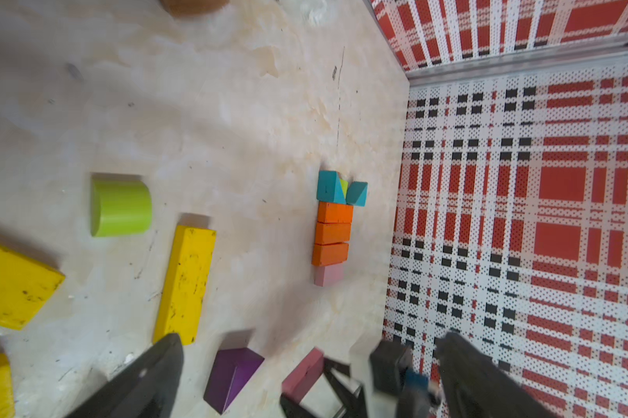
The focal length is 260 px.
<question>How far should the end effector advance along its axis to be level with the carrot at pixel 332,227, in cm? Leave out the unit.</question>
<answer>27.3</answer>
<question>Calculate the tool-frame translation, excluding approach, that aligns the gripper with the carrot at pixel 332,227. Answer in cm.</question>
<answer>right: 3.5, down: 12.6</answer>
